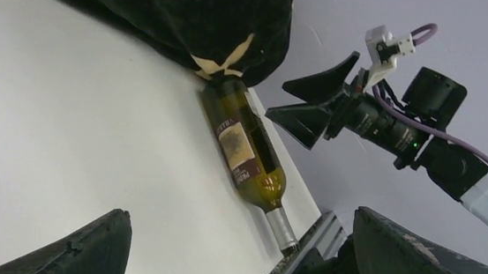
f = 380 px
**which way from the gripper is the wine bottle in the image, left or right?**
right

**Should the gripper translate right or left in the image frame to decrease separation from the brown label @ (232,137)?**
left

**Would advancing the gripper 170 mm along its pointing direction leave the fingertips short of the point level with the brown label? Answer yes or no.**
Yes.

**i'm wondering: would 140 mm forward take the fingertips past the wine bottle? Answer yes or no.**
No.

